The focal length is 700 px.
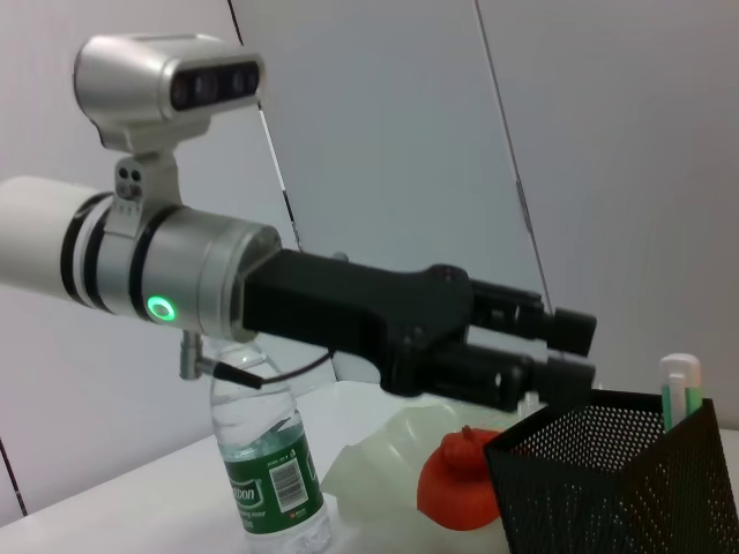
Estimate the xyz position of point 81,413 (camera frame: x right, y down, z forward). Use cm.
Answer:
(-34.1, 15.6, 81.4)

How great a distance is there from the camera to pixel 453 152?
0.668 metres

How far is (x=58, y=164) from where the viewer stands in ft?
2.649

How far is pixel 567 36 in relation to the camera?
0.535 meters

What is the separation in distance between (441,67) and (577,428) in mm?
405

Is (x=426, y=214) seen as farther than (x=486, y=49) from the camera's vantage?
Yes

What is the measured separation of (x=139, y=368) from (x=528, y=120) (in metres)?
0.545

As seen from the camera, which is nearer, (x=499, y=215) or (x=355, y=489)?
(x=355, y=489)

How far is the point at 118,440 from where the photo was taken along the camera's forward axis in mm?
833

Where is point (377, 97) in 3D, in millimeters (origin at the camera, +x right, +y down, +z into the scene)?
(0, -190, 737)

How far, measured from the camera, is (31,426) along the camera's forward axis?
2.584 feet

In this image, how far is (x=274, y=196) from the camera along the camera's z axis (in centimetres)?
94.2

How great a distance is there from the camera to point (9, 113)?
783 mm

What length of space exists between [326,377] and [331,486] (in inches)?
19.47

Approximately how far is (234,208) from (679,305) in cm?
57.7

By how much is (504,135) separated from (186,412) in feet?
1.721

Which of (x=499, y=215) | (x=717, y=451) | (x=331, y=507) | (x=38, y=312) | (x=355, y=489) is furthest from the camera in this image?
(x=38, y=312)

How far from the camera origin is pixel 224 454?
488 millimetres

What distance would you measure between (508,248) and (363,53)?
0.861ft

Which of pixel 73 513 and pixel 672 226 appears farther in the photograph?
pixel 73 513

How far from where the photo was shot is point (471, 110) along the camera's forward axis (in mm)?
635

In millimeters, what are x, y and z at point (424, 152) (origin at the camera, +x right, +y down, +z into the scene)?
(47, -126, 702)

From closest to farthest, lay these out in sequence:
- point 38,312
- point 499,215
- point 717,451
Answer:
point 717,451
point 499,215
point 38,312
